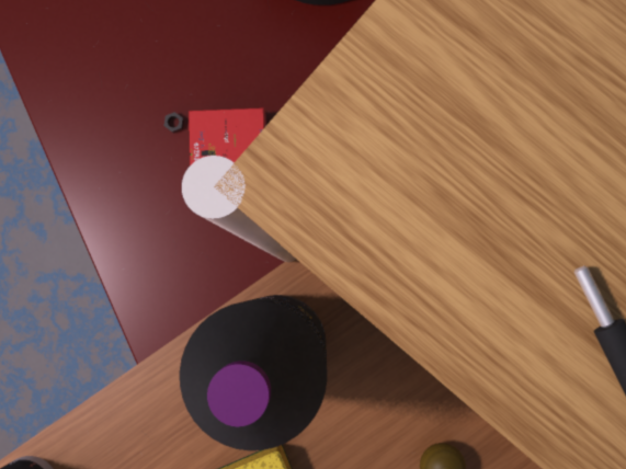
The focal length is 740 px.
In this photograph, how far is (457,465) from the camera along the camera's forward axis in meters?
0.628

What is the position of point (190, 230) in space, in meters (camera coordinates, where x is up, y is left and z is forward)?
(0.004, 0.113, 0.681)

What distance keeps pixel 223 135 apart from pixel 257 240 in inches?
13.40

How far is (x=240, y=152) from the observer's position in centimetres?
65.7

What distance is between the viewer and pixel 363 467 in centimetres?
66.5

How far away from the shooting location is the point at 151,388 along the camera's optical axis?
26.45 inches

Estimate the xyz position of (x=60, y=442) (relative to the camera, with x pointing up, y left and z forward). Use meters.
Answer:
(-0.187, 0.227, 0.670)

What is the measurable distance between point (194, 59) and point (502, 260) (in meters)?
0.533

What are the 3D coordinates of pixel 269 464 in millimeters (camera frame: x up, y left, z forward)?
(-194, 37, 629)

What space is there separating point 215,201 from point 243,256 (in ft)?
1.522

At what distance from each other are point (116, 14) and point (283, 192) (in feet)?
1.789

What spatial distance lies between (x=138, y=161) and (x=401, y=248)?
51.1 cm

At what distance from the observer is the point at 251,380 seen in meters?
0.363

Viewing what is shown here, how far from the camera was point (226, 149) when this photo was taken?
2.158 ft

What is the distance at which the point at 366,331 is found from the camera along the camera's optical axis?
0.672 meters

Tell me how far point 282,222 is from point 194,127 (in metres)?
0.463

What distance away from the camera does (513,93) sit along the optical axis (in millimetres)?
218

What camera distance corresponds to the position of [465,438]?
0.665 m
